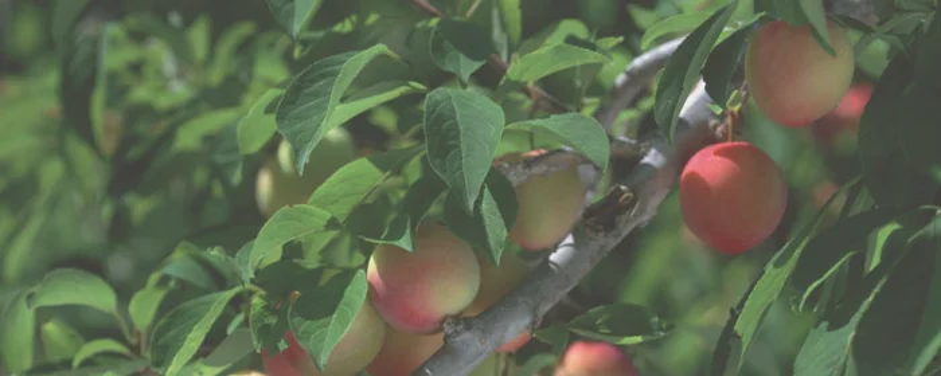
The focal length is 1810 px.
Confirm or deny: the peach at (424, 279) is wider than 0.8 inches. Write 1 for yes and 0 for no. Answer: 1
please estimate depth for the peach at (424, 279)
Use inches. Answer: 30.9
